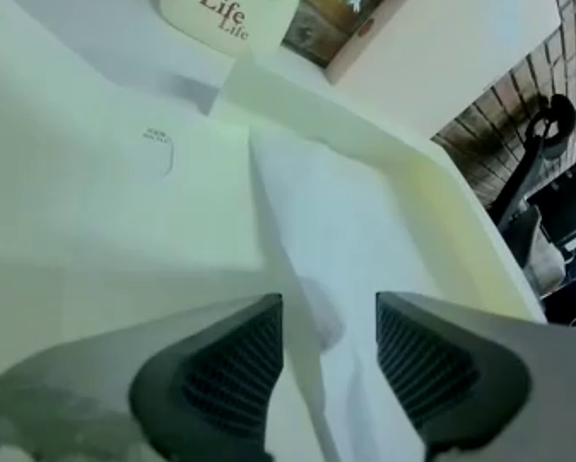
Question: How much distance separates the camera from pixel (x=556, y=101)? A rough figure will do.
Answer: Approx. 0.43 metres

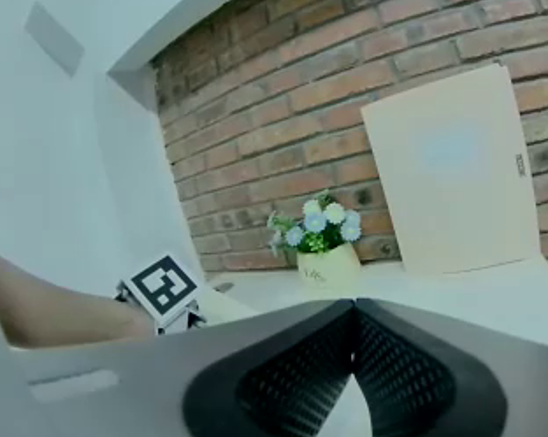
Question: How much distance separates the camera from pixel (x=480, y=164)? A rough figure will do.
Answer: Approx. 0.31 metres

